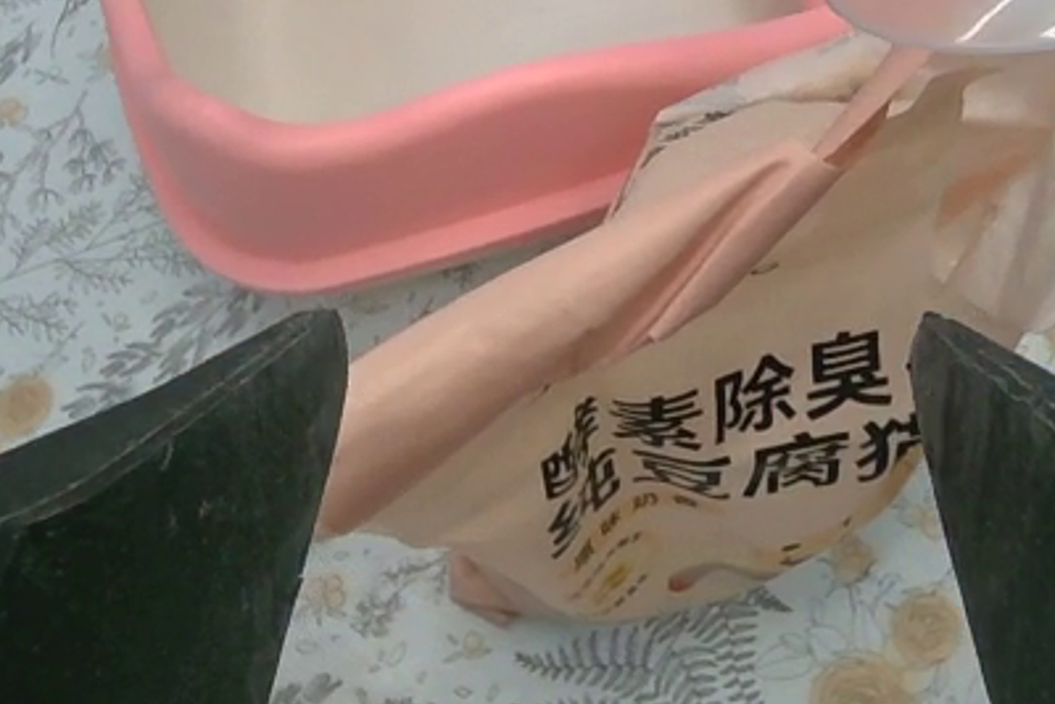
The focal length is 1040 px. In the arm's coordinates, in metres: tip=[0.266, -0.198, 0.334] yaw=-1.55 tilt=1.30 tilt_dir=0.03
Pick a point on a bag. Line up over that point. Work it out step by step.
Bag: pixel (663, 410)
Going straight down, the gripper lands at: (653, 505)
Gap right in the image ≈ 0.003 m
Gap up in the image ≈ 0.015 m
Image right, in the arm's axes = (cos(yaw), sin(yaw)) = (cos(-1.55), sin(-1.55)) = (0.021, -1.000)
Image up, in the arm's axes = (-sin(yaw), cos(yaw)) = (1.000, 0.021)
Move = gap right × image right + gap up × image up = 0.003 × (0.021, -1.000) + 0.015 × (1.000, 0.021) = (0.015, -0.003) m
Goal = tip + move = (0.266, -0.198) + (0.015, -0.003) = (0.281, -0.201) m
Distance to move = √(0.015² + (-0.003)²) = 0.015 m
Lined up already (within 0.02 m)? 0.015 < 0.02, so yes
